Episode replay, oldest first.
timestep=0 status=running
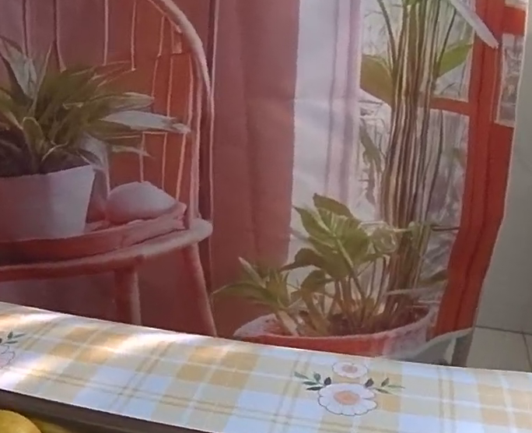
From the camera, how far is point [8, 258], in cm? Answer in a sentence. Point [8, 258] appears at a camera distance of 67.2 centimeters.
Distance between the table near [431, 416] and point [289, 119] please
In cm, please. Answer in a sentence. Measured point to point, the table near [431, 416] and point [289, 119] are 48.4 centimeters apart.
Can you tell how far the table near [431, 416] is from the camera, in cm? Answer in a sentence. Judging by eye, the table near [431, 416] is 35.2 centimeters from the camera.
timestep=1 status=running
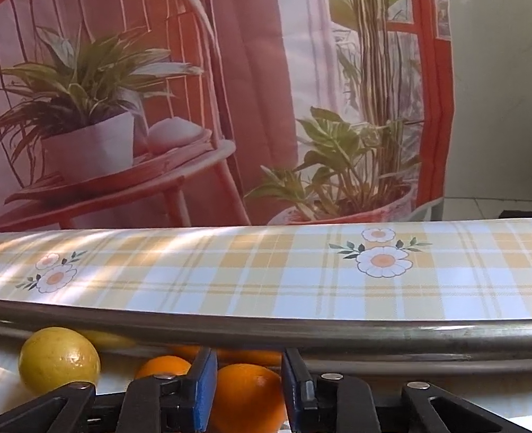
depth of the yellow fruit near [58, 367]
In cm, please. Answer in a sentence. Looking through the camera, the yellow fruit near [58, 367] is about 17.3 centimeters away.
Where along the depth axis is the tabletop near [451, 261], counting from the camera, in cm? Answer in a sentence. The depth of the tabletop near [451, 261] is 25.8 centimeters.
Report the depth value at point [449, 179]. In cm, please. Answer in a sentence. Point [449, 179] lies at roughly 119.6 centimeters from the camera.
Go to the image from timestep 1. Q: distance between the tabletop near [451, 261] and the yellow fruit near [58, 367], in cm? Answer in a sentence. Going straight from the tabletop near [451, 261] to the yellow fruit near [58, 367] covers 25.7 centimeters.
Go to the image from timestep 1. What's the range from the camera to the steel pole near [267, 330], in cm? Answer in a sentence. The camera depth at the steel pole near [267, 330] is 18.8 centimeters.
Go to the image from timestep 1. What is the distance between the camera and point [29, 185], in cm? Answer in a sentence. Judging by eye, point [29, 185] is 53.5 centimeters from the camera.
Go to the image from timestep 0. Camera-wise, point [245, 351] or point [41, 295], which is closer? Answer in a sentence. Looking at point [245, 351] and point [41, 295], the camera sits closer to point [245, 351].
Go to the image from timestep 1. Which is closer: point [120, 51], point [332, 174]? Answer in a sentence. Out of point [120, 51] and point [332, 174], closest to the camera is point [120, 51].
